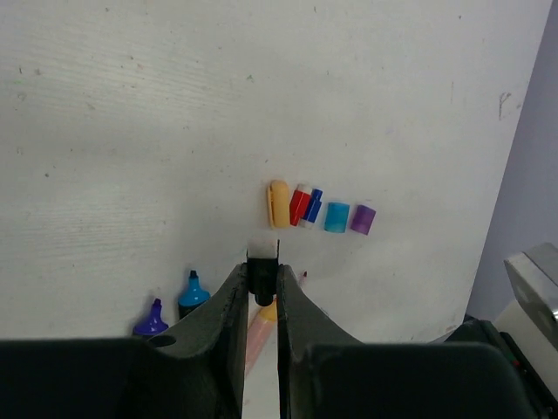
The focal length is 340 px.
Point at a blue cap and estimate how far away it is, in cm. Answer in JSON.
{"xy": [337, 209], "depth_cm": 35.9}
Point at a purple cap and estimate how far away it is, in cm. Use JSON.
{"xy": [361, 224], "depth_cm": 38.8}
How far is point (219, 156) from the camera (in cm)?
27.2
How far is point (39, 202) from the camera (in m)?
0.206
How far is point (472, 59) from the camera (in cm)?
47.0
